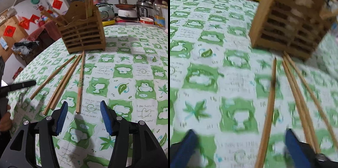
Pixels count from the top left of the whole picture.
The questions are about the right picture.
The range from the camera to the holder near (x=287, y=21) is 21.2 centimetres.
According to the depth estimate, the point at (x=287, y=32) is 23.1 centimetres from the camera.
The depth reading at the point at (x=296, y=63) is 27.0 centimetres.
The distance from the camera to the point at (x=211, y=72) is 16.7 centimetres.
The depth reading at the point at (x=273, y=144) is 13.6 centimetres.
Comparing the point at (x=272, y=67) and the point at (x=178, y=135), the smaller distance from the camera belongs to the point at (x=178, y=135).
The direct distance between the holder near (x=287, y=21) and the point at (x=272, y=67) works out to 9.0 centimetres.
